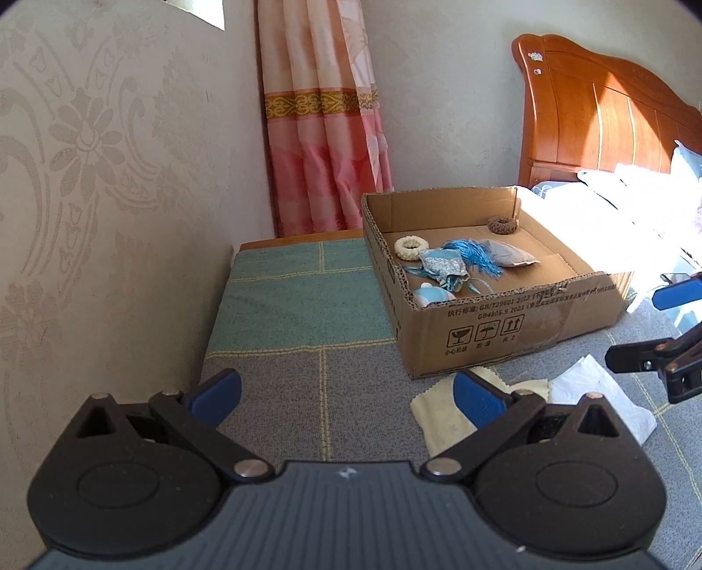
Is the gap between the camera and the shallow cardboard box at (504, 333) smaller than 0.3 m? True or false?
True
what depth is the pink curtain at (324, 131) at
Around 73.0 cm
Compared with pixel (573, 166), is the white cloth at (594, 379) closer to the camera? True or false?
True
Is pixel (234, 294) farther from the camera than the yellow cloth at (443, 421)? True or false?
True
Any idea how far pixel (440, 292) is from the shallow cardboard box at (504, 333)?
Around 6.3 cm
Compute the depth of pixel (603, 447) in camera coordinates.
Around 4.9 cm
